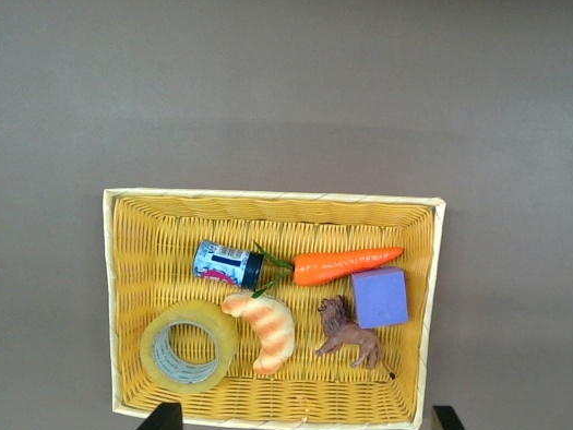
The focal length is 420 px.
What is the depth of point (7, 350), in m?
0.56
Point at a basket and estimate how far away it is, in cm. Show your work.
Location: (155, 227)
Endpoints: (109, 305), (430, 315)
Size in the image = sqrt((430 - 109)**2 + (315 - 305)**2) = 321 px
Actual size ~ 37.5 cm
Depth = focal length * actual size / size in the image = 420 * 37.5 / 321 = 49.1 cm
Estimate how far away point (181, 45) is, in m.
0.51
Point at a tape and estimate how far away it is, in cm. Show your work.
Location: (177, 374)
Endpoints: (169, 390), (206, 301)
Size in the image = sqrt((206 - 169)**2 + (390 - 301)**2) = 96 px
Actual size ~ 12.0 cm
Depth = focal length * actual size / size in the image = 420 * 12.0 / 96 = 52.5 cm
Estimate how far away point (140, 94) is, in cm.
51.8
